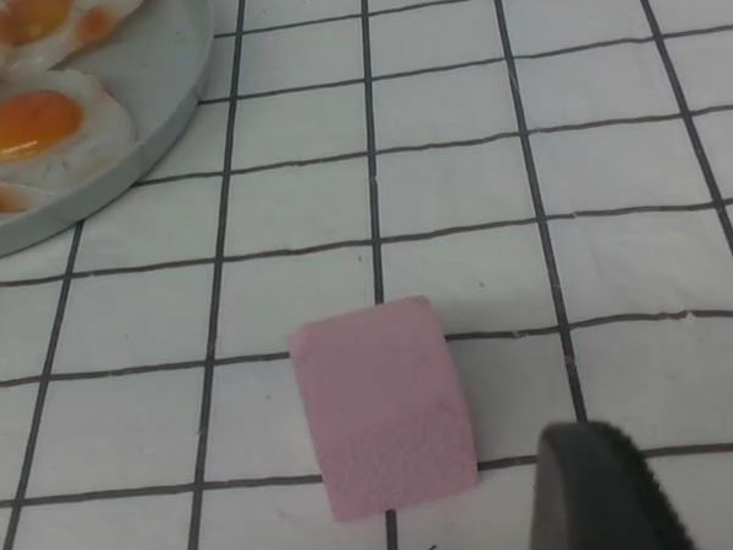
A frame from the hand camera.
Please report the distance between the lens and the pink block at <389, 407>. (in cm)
24.9 centimetres.

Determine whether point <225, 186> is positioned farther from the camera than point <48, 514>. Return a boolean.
True

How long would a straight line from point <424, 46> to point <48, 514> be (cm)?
20.9 centimetres.

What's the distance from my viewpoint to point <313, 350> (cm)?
26.1 centimetres.

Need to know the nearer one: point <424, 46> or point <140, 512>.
Point <140, 512>.

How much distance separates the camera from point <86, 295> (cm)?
33.2 centimetres.

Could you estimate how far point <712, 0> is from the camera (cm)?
38.8 centimetres.

